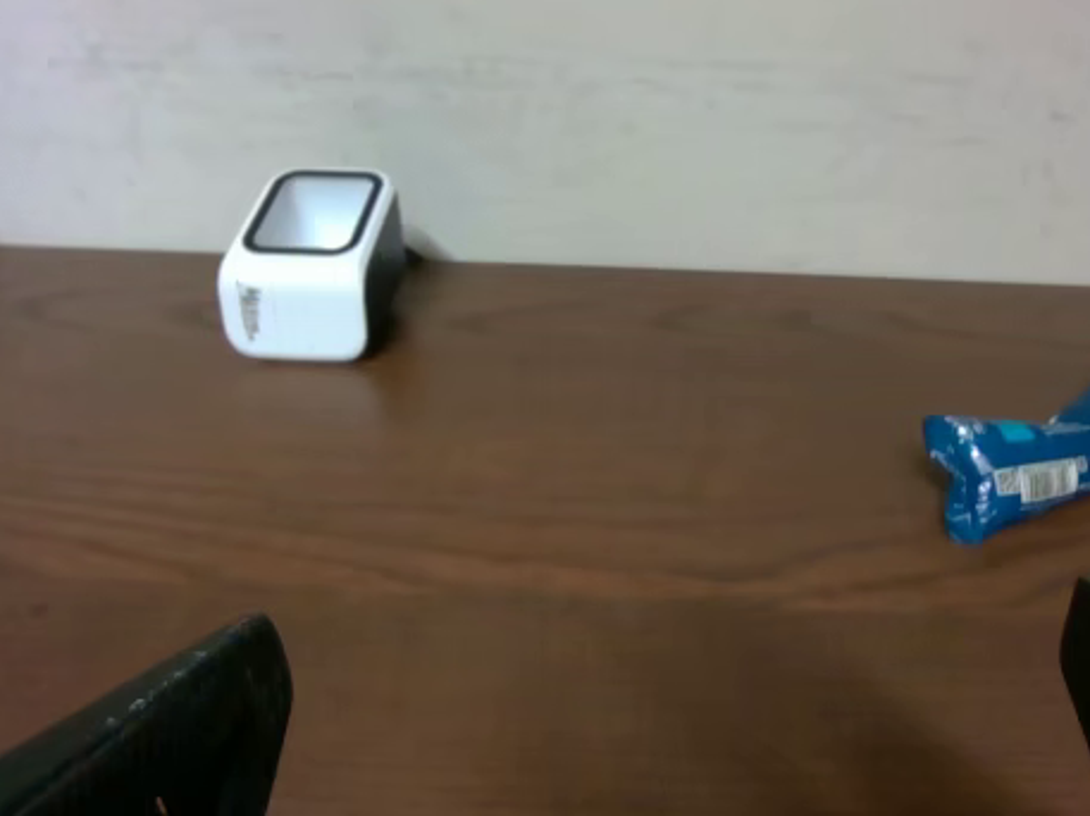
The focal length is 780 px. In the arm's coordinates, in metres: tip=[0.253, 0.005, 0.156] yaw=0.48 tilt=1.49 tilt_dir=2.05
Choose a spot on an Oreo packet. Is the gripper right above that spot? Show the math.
Oreo packet: pixel (1026, 466)
Going straight down, the gripper lands: below the picture
Gap right in the picture: about 0.178 m
Gap up in the picture: about 0.231 m
Picture right, in the arm's axes = (cos(yaw), sin(yaw)) = (cos(0.48), sin(0.48)) = (0.887, 0.462)
Picture up, in the arm's axes = (-sin(yaw), cos(yaw)) = (-0.462, 0.887)
Move = gap right * picture right + gap up * picture up = 0.178 * (0.887, 0.462) + 0.231 * (-0.462, 0.887) = (0.051, 0.287) m
New position = tip + move = (0.253, 0.005) + (0.051, 0.287) = (0.304, 0.292) m
Length of the move = sqrt(0.051^2 + 0.287^2) = 0.291 m
Lined up (within 0.02 m)? 0.291 >= 0.02, so no
